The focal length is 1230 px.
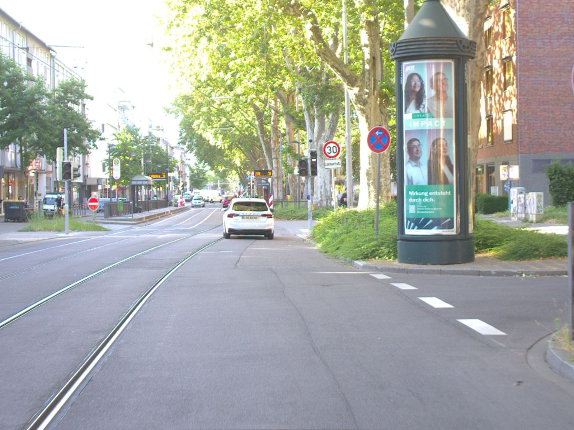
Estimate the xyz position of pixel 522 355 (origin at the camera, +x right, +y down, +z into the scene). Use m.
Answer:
(2.11, 1.26, 11.05)

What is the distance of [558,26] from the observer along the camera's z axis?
227ft

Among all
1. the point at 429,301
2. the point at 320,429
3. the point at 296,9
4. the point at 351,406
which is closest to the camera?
the point at 320,429

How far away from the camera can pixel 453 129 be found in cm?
2391

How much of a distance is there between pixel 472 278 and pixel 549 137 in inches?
1956

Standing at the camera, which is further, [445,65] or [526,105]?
[526,105]

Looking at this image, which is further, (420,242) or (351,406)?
(420,242)

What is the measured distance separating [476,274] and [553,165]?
159 feet

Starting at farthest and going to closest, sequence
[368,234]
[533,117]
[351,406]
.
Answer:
[533,117]
[368,234]
[351,406]

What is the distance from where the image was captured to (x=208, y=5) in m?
42.7

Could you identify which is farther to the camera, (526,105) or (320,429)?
(526,105)

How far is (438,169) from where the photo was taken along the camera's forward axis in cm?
2399

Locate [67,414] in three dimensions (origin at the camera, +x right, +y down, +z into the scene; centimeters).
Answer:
(-150, 136, 841)

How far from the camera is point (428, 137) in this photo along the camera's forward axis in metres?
24.1

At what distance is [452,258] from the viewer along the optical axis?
24.0 meters

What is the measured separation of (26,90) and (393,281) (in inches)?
2269

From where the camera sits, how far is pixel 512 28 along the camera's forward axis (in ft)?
237

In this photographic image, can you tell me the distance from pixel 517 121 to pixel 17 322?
196 ft

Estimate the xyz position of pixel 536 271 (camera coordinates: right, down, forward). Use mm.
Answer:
(4474, 1007, 22039)

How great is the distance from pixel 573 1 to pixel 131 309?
57.7m

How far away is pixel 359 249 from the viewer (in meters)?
27.8

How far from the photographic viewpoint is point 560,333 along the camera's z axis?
13041mm

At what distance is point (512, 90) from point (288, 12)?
3592 cm
